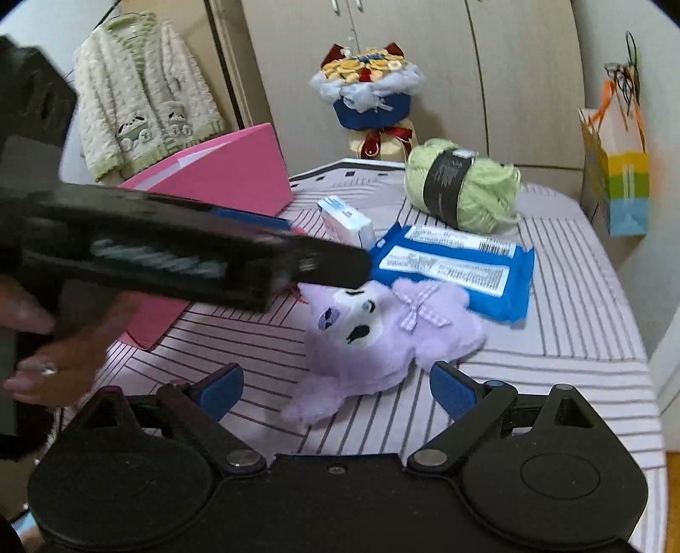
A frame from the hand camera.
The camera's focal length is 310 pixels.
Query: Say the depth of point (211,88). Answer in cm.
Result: The camera is 103.1 centimetres from point (211,88).
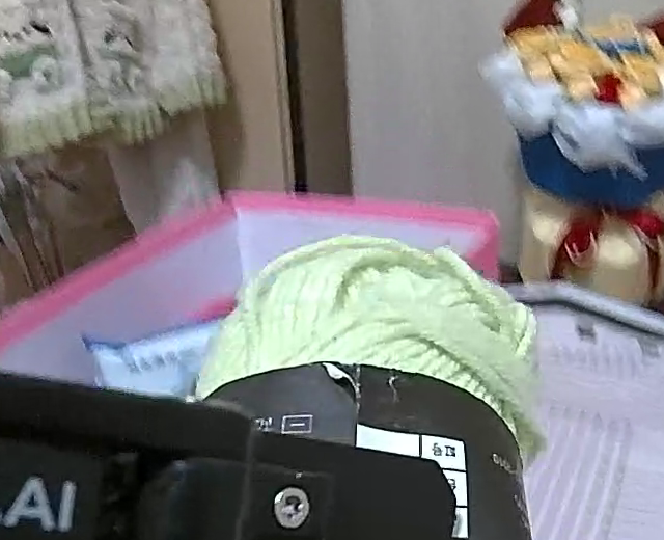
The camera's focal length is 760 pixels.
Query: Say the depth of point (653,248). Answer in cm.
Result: The camera is 89.8 centimetres from point (653,248).
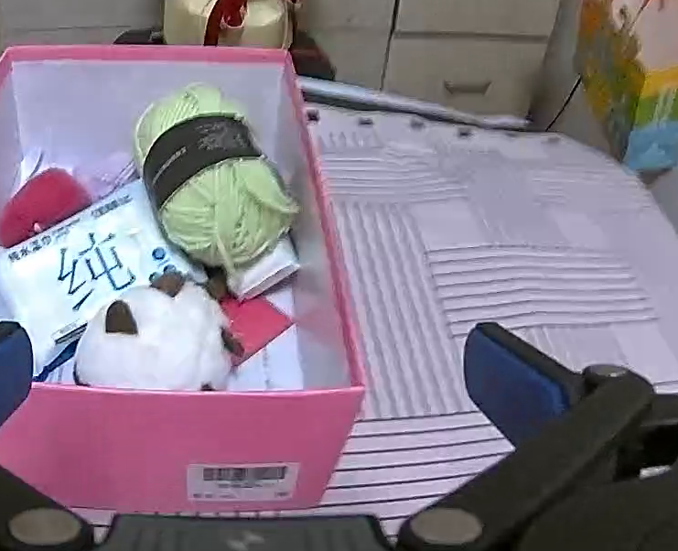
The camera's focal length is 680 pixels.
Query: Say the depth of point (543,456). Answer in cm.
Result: The camera is 7.9 centimetres from point (543,456).
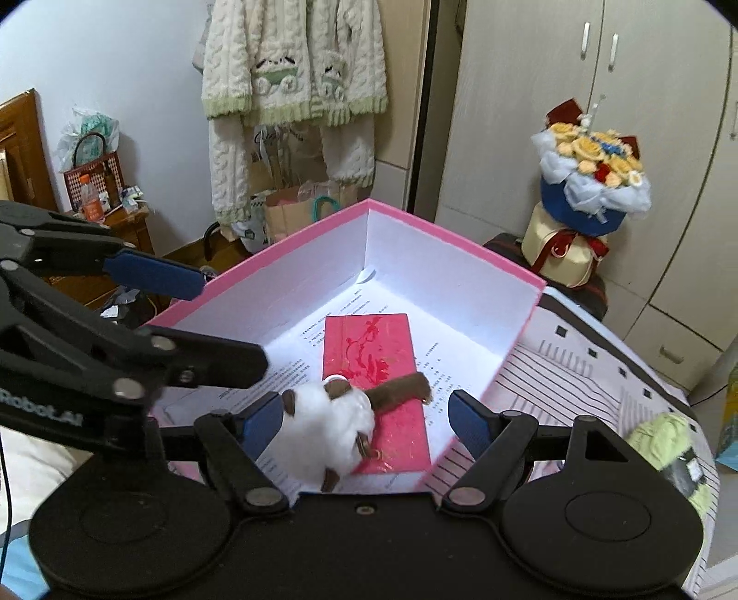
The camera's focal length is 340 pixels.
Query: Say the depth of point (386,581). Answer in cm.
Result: The camera is 3.9 centimetres from point (386,581).
